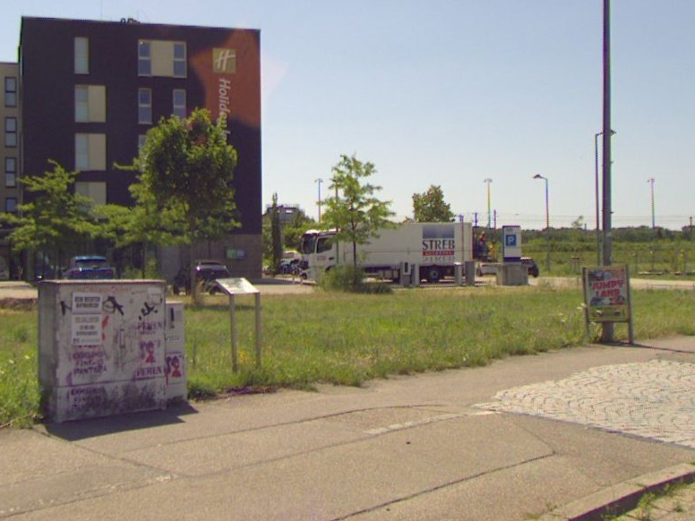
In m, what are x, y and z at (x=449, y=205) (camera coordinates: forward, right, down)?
(59.03, 6.34, -3.43)

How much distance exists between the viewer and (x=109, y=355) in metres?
7.33

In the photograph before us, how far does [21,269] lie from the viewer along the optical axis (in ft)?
176

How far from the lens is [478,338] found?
46.1 ft

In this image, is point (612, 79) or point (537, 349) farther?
point (612, 79)

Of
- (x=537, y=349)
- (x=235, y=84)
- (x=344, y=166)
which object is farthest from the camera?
(x=235, y=84)

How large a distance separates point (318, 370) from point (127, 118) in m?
48.5

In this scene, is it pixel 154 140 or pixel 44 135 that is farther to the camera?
pixel 44 135

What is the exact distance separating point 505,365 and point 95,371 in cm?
604

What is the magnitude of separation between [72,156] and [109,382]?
49.7 m

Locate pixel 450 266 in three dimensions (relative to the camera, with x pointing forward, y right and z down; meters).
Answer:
(51.83, 5.63, 0.28)

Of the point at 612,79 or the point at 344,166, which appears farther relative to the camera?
the point at 344,166

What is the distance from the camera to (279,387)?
9.00 meters

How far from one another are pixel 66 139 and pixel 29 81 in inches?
166

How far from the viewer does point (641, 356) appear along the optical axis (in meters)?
12.9

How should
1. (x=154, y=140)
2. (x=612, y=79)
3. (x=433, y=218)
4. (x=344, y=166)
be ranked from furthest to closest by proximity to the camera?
(x=433, y=218), (x=344, y=166), (x=154, y=140), (x=612, y=79)

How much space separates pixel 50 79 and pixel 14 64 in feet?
44.1

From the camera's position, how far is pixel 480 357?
480 inches

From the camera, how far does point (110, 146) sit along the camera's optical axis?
180 ft

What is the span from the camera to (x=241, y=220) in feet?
165

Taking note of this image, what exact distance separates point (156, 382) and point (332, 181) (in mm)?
31718

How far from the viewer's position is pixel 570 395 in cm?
936

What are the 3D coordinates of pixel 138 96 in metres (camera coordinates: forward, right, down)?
(55.81, -13.45, -10.19)
